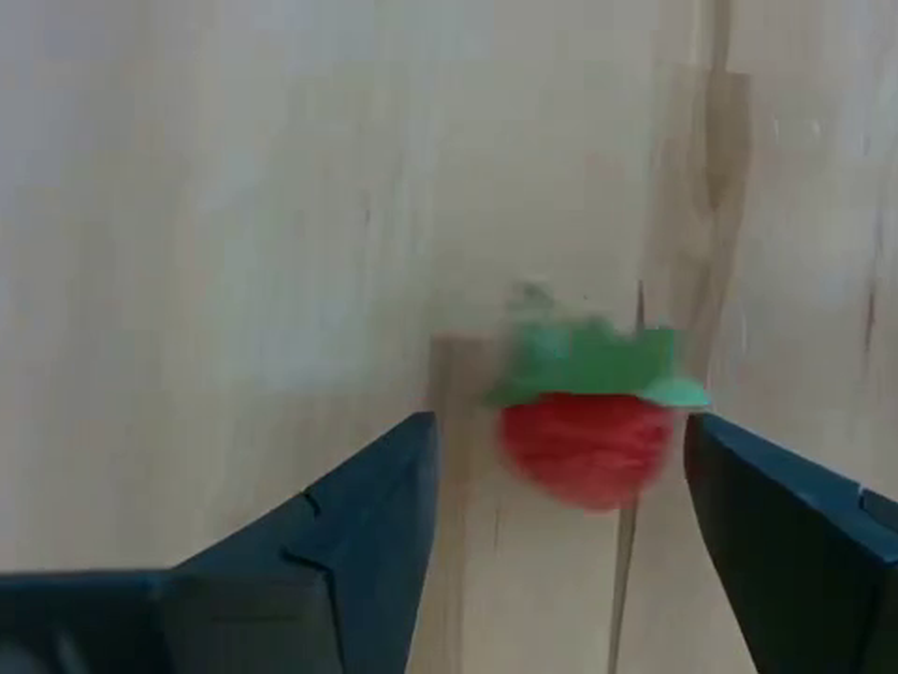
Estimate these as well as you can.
From the fingertips, the distance to the red strawberry at column 584, row 429 comes to 10 millimetres.
